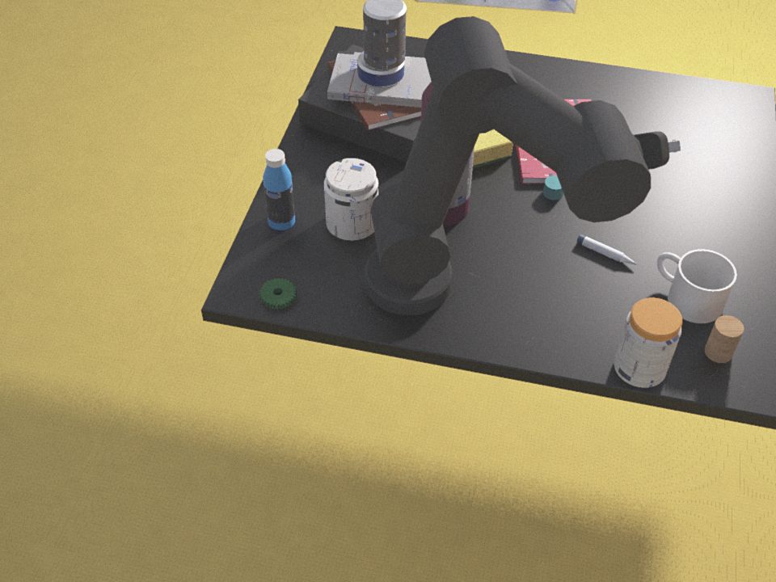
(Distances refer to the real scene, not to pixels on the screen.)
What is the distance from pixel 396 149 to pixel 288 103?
133.8 cm

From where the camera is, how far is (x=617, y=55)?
3.189 meters

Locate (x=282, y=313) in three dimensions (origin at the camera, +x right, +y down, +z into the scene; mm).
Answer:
(-164, 35, 1529)

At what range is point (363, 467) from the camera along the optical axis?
2167 mm

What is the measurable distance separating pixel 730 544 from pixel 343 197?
3.752 ft

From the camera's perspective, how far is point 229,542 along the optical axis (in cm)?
204.6

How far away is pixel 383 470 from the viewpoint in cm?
216.2

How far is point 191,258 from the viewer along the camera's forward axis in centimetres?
258.0

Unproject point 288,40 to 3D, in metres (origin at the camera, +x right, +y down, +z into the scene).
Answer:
(-0.328, -0.824, 3.233)

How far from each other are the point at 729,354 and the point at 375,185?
60.1 centimetres

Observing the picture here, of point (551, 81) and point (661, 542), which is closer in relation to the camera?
point (551, 81)

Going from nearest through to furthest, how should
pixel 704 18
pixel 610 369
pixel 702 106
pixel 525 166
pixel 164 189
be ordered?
pixel 610 369
pixel 525 166
pixel 702 106
pixel 164 189
pixel 704 18

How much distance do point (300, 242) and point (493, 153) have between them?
38.8cm

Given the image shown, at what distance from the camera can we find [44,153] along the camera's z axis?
285.0cm

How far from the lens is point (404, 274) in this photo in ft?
4.816

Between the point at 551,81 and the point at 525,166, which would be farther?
the point at 551,81

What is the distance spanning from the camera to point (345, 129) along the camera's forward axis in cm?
178.6
